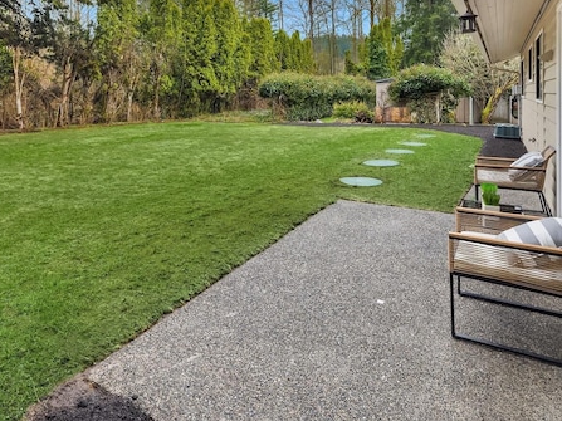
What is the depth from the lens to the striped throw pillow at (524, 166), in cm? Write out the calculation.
Edge pixels: (508, 176), (543, 155)
Actual size across the line of sight ~ 40.5 cm
Size in the image = sqrt((543 - 508)**2 + (176 - 155)**2) = 41 px
Focal length ~ 430 px
Distance = focal length * actual size / size in the image = 430 * 40.5 / 41 = 424.8 cm
